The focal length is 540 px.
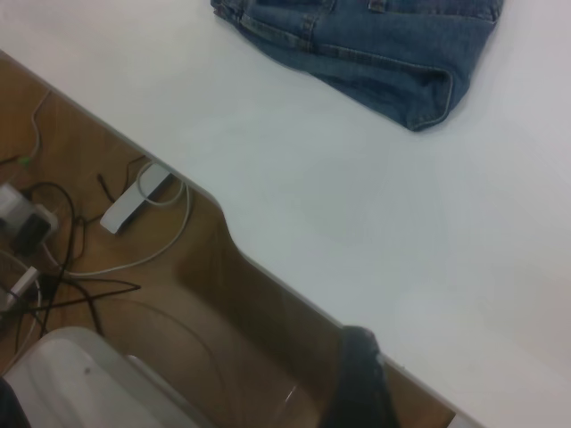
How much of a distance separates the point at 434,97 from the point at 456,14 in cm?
8.0

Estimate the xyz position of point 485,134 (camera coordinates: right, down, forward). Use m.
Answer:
(0.167, -0.069, 0.445)

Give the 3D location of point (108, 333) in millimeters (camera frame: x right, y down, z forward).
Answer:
(-350, 233, 1111)

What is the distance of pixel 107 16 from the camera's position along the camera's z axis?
0.56m

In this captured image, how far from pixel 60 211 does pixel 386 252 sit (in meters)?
1.02

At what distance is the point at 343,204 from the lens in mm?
438

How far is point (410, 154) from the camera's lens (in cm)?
44.8

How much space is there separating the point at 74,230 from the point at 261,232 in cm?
90.5

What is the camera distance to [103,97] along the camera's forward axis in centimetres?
51.8

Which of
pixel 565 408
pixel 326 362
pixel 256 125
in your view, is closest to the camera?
pixel 565 408

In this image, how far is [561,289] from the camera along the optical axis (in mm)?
387

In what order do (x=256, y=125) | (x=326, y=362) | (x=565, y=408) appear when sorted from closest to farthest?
(x=565, y=408), (x=256, y=125), (x=326, y=362)

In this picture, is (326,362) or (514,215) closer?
(514,215)

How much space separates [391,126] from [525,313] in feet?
0.60

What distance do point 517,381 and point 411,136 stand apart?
0.669 ft

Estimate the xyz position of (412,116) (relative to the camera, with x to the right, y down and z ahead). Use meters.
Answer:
(0.109, -0.085, 0.451)

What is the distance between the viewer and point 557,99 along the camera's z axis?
1.473 feet

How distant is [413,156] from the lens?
0.45 meters

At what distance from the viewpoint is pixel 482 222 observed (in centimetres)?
41.6

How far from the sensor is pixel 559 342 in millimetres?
373

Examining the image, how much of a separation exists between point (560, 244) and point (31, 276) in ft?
3.54

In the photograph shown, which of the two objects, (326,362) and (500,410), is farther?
(326,362)
